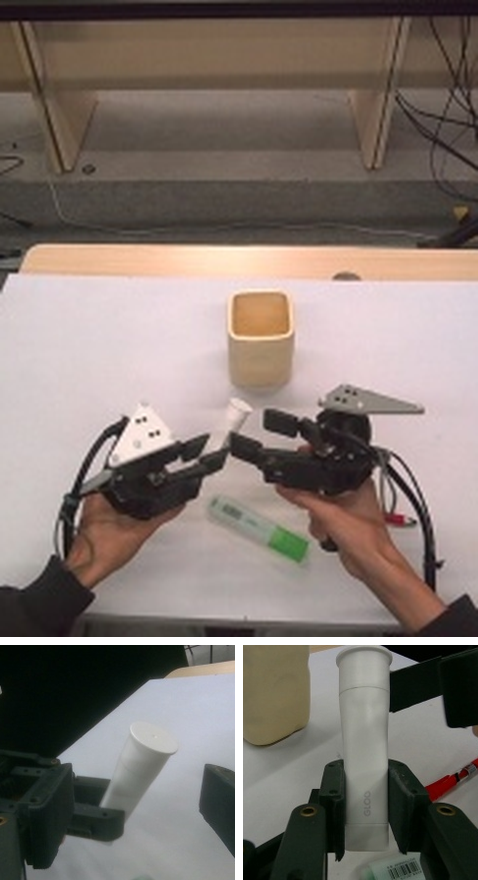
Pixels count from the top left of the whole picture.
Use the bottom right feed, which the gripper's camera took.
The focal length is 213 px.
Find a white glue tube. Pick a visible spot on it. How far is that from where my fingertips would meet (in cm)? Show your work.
Where the fingertips would meet: at (364, 776), depth ≈ 11.4 cm
White glue tube: at (363, 743), depth ≈ 8.0 cm
Forward = object depth - fingertip depth = 8.0 - 11.4 = -3.4 cm
Right of the fingertips ≈ -0.3 cm
Down from the fingertips ≈ -1.5 cm
Straight-line distance = √(forward² + right² + down²) = √((-3.4)² + (-0.3)² + (-1.5)²) = 3.7 cm
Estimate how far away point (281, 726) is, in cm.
23.1
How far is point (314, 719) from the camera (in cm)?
28.8
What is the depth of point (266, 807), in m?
0.188
